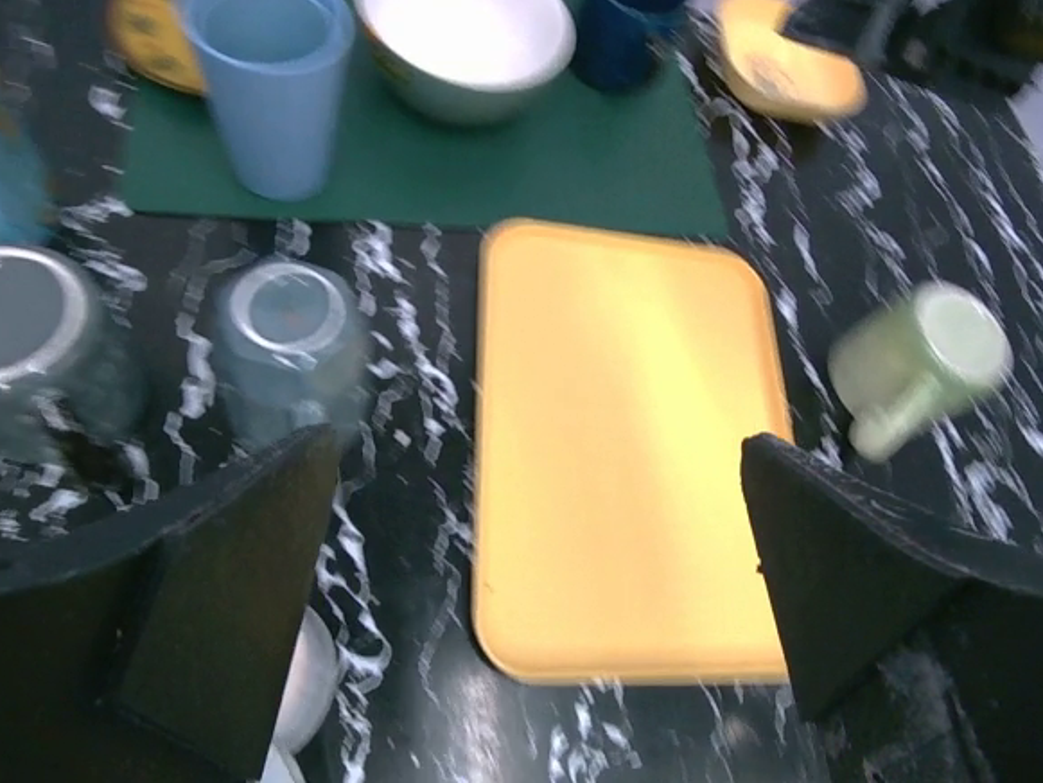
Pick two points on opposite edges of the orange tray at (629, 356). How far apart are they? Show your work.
Actual span ≈ 31.1 cm
Opposite edges: (628, 680), (638, 238)
Span in pixels = sqrt((638 - 628)^2 + (680 - 238)^2) = 442 px
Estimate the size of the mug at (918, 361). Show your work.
Actual span ≈ 11.6 cm
Opposite edges: (847, 406), (993, 315)
Span in pixels = sqrt((993 - 847)^2 + (406 - 315)^2) = 172 px
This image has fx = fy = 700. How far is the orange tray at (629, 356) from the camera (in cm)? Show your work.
Depth = focal length * actual span / span in pixels = 700 * 31.1 / 442 = 49.3 cm
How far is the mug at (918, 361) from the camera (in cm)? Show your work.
Depth = focal length * actual span / span in pixels = 700 * 11.6 / 172 = 47.2 cm
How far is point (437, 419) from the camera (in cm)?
44.2
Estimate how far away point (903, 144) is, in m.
0.697
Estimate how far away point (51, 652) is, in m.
0.062
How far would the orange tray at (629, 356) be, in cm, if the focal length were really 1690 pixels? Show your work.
Depth = focal length * actual span / span in pixels = 1690 * 31.1 / 442 = 118.9 cm
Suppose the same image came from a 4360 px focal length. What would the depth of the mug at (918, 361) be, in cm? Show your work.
Depth = focal length * actual span / span in pixels = 4360 * 11.6 / 172 = 294.0 cm
